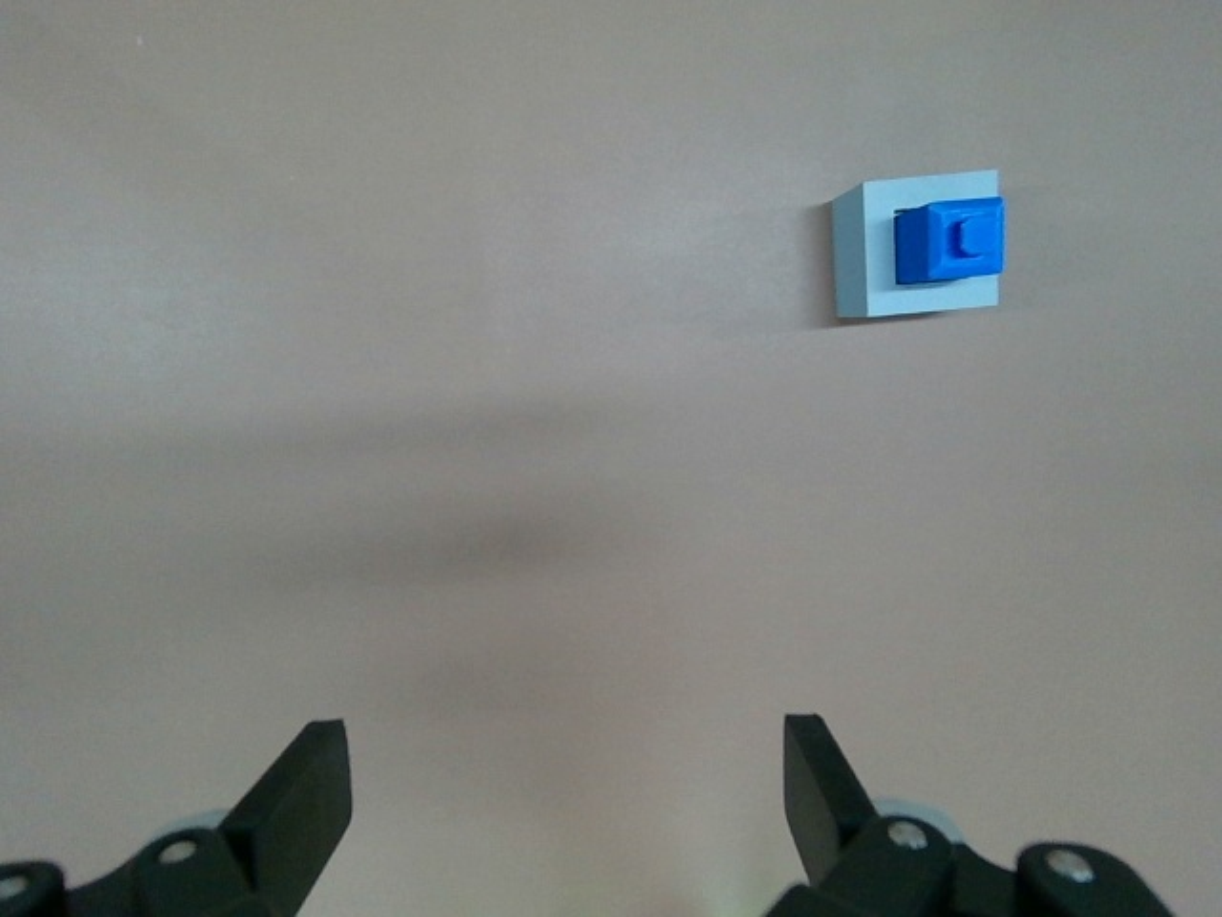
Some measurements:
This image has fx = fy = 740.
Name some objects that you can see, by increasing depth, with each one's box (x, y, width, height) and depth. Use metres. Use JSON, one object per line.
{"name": "blue plastic block", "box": [894, 197, 110, 88], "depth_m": 0.451}
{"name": "light blue block", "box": [832, 170, 169, 149], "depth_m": 0.504}

